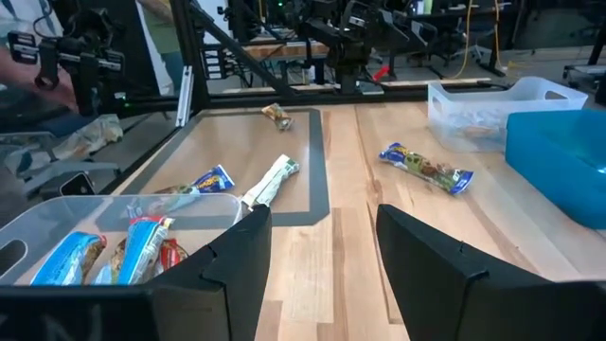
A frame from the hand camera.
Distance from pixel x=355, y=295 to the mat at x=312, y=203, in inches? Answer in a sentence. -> Measured point to point, the mat at x=312, y=203 and pixel x=355, y=295 are 5.7 in apart.
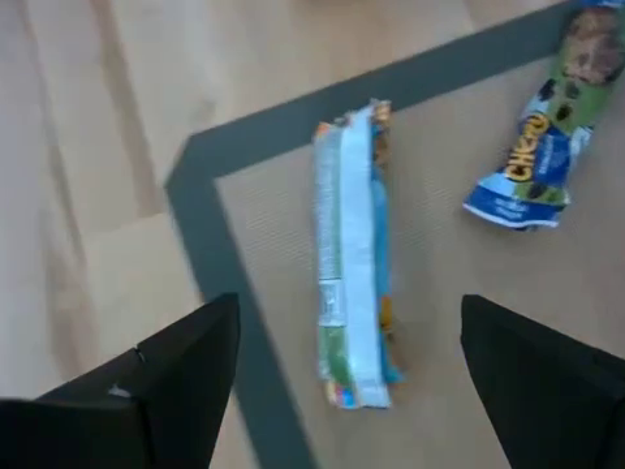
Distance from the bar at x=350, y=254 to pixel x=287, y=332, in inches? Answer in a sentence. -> Measured point to point, pixel x=287, y=332 and the bar at x=350, y=254 are 2.0 in apart.
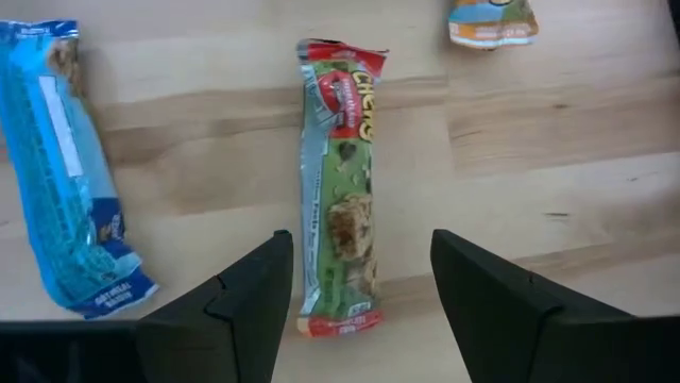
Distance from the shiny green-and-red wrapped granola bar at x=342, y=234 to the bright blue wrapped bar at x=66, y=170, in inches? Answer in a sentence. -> Measured point to point, the bright blue wrapped bar at x=66, y=170 and the shiny green-and-red wrapped granola bar at x=342, y=234 are 4.5 in apart.
